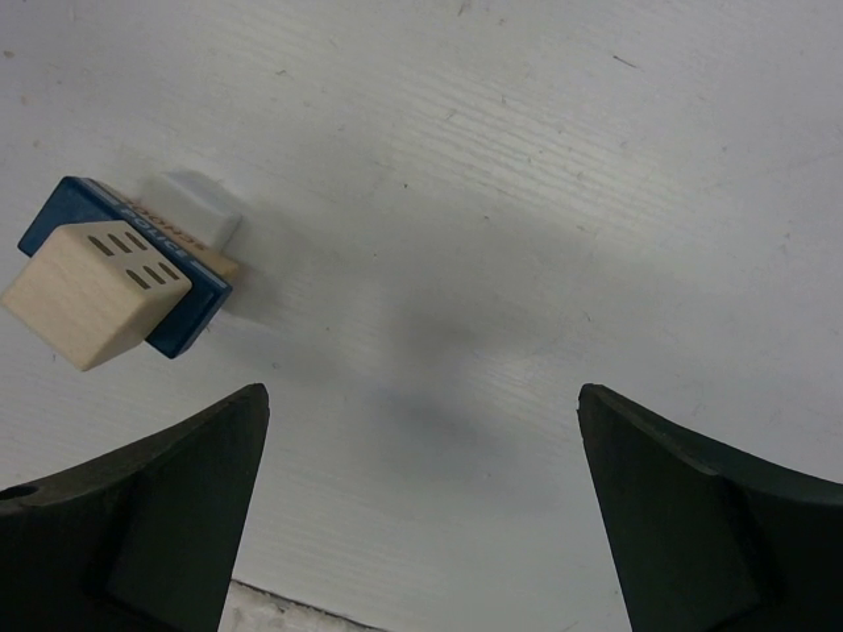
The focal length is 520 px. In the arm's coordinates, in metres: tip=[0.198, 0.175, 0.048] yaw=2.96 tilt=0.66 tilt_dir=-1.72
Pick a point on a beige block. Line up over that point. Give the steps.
Beige block: pixel (95, 287)
Spot straight below the gripper: (432, 334)
Error right in the picture ~ -0.087 m
Error up in the picture ~ 0.030 m
Picture right, in the arm's axes = (cos(yaw), sin(yaw)) = (cos(2.96), sin(2.96)) = (-0.984, 0.181)
Picture up, in the arm's axes = (-sin(yaw), cos(yaw)) = (-0.181, -0.984)
Move = error right * picture right + error up * picture up = -0.087 * (-0.984, 0.181) + 0.030 * (-0.181, -0.984) = (0.080, -0.045) m
New position = tip + move = (0.198, 0.175) + (0.080, -0.045) = (0.278, 0.130) m
Length of the move = sqrt(0.080**2 + (-0.045)**2) = 0.092 m
Lined up before moving (within 0.02 m)? 0.092 >= 0.02, so no
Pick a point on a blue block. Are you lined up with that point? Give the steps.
Blue block: pixel (185, 310)
Spot straight below the gripper: (432, 334)
Error right in the picture ~ -0.079 m
Error up in the picture ~ 0.018 m
Picture right, in the arm's axes = (cos(yaw), sin(yaw)) = (cos(2.96), sin(2.96)) = (-0.984, 0.181)
Picture up, in the arm's axes = (-sin(yaw), cos(yaw)) = (-0.181, -0.984)
Move = error right * picture right + error up * picture up = -0.079 * (-0.984, 0.181) + 0.018 * (-0.181, -0.984) = (0.074, -0.032) m
New position = tip + move = (0.198, 0.175) + (0.074, -0.032) = (0.272, 0.143) m
Length of the move = sqrt(0.074**2 + (-0.032)**2) = 0.081 m
Lined up (within 0.02 m)? 0.081 >= 0.02, so no
